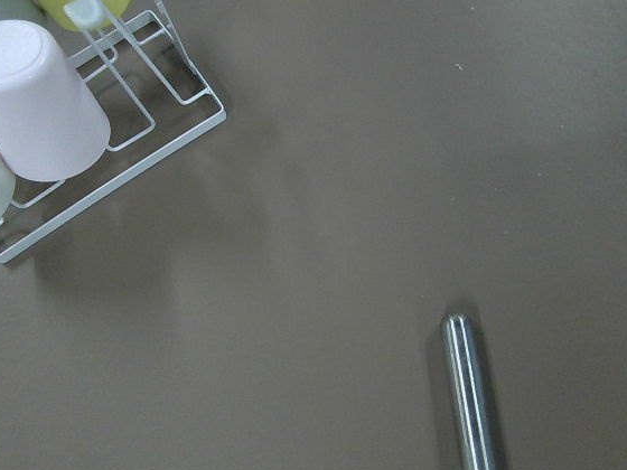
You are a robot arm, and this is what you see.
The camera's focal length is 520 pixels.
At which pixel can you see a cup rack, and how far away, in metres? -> (x=115, y=182), 0.432 meters
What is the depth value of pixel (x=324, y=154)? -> 0.440 meters
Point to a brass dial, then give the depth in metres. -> This image doesn't seem to have a brass dial in it.
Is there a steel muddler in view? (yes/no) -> yes
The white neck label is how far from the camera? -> There isn't a white neck label in this view.
